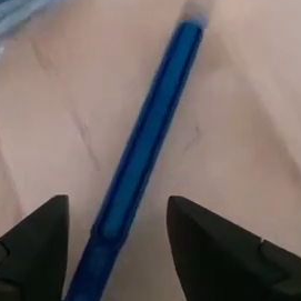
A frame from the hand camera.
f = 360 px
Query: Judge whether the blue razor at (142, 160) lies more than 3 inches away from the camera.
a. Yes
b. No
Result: a. Yes
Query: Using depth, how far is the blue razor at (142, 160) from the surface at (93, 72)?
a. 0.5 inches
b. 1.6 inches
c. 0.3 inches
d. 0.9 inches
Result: b. 1.6 inches
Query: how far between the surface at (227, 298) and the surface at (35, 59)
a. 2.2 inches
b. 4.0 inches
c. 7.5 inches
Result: b. 4.0 inches
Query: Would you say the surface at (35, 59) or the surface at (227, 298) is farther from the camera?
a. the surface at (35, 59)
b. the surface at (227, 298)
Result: a. the surface at (35, 59)
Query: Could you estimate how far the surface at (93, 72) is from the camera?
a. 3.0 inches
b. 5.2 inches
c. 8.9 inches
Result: b. 5.2 inches
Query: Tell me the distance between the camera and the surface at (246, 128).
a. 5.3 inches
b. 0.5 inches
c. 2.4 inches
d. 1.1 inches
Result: a. 5.3 inches
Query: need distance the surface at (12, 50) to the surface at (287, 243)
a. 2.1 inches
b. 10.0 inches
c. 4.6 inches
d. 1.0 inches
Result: c. 4.6 inches
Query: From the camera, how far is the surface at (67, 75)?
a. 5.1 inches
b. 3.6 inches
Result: a. 5.1 inches
